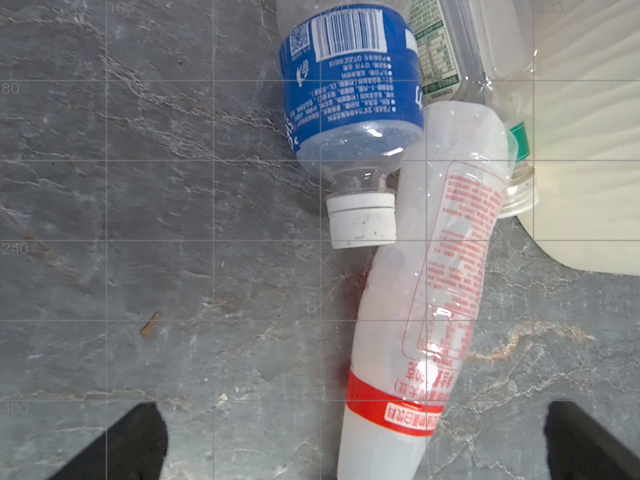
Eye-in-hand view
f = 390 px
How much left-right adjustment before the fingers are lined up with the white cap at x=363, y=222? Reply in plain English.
0.9 centimeters right or so.
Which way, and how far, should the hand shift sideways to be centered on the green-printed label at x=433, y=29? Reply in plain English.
4.9 centimeters right, approximately.
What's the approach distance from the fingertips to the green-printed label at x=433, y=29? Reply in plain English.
16.4 centimeters ahead.
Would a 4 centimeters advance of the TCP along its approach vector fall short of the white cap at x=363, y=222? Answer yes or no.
Yes.
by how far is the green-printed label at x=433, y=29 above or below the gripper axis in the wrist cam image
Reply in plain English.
Move 7.5 centimeters up.
